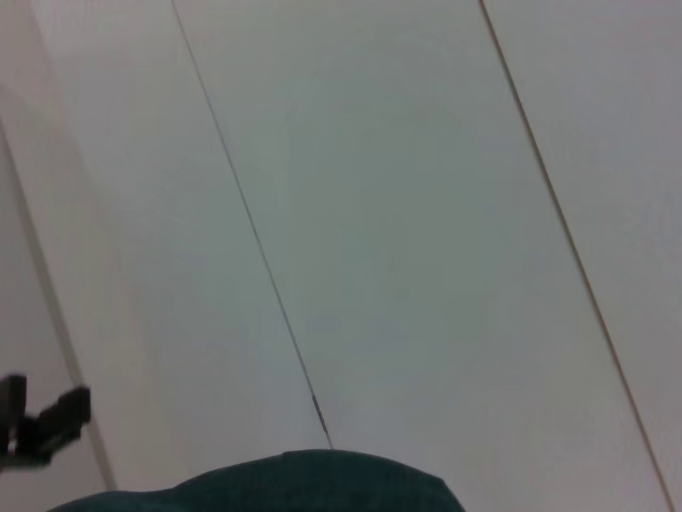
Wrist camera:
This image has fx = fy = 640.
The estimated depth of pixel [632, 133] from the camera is 43 centimeters.
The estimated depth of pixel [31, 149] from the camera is 126 centimeters.
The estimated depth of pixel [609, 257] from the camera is 46 centimeters.
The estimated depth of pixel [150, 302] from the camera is 102 centimeters.
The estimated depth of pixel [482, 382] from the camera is 56 centimeters.
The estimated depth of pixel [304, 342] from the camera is 74 centimeters.
